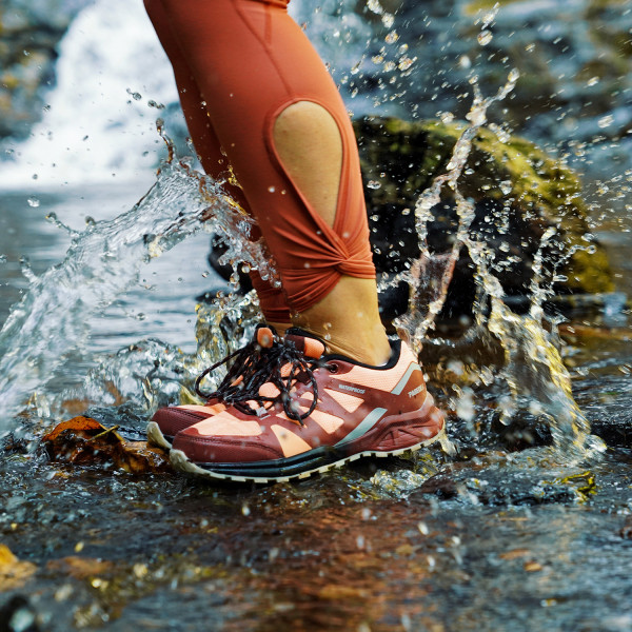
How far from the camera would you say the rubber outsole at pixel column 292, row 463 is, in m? 1.051
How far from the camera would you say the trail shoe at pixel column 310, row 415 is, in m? 1.085
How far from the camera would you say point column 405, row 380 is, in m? 1.139
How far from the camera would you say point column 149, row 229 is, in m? 1.350
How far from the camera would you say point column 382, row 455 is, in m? 1.108
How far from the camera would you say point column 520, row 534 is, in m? 0.884
